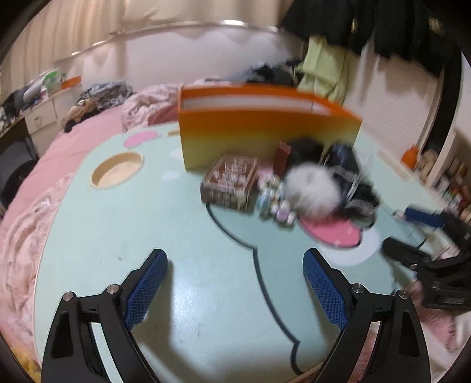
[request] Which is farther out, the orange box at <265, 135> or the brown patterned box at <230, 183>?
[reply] orange box
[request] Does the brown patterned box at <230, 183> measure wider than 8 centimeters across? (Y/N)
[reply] N
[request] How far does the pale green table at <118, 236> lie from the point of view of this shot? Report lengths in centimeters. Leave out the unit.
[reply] 12.4
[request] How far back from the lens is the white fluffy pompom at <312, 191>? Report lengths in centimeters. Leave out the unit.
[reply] 13.2
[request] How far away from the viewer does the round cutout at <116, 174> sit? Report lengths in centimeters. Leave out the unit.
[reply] 18.4
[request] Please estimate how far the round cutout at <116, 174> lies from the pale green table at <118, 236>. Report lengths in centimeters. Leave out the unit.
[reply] 9.8
